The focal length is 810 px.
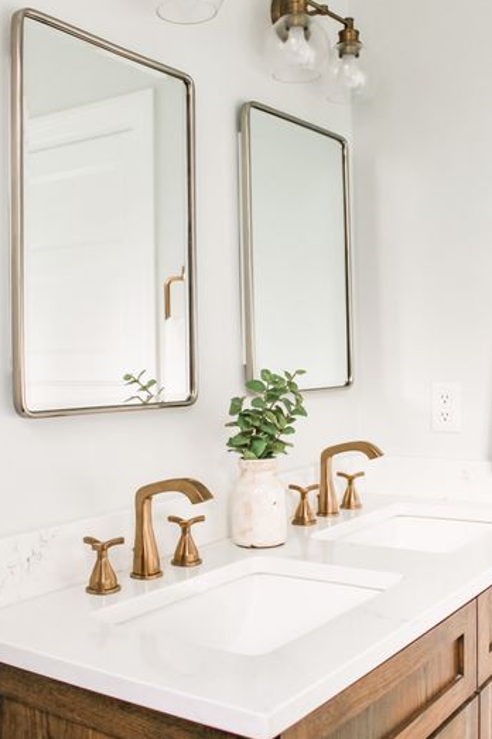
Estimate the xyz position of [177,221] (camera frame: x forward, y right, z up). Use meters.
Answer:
(1.54, -0.13, 0.28)

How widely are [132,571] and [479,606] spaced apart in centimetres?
58

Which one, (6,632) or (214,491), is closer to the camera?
(6,632)

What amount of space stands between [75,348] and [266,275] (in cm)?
58

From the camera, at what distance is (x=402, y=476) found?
205 centimetres

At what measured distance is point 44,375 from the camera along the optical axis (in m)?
1.30

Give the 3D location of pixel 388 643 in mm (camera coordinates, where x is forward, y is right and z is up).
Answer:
(1042, 184, -353)

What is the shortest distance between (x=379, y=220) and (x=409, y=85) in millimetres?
340

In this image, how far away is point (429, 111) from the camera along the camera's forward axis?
199 cm

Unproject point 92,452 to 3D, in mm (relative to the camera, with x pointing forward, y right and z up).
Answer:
(1399, -263, -142)

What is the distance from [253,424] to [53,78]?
0.70 m

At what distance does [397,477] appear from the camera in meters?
2.06

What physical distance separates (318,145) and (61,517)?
3.69ft

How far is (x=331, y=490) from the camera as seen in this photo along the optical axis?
1.80m

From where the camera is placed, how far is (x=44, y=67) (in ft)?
4.26

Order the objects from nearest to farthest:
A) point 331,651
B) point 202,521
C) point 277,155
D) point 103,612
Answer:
point 331,651 → point 103,612 → point 202,521 → point 277,155

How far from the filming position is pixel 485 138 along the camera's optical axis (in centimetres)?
190

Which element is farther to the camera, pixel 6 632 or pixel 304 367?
pixel 304 367

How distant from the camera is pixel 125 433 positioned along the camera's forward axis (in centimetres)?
146

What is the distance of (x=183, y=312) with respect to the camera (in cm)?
156

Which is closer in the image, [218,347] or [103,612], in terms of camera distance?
[103,612]

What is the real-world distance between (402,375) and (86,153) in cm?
103

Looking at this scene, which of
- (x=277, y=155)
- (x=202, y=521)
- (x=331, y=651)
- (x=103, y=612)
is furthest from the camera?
(x=277, y=155)
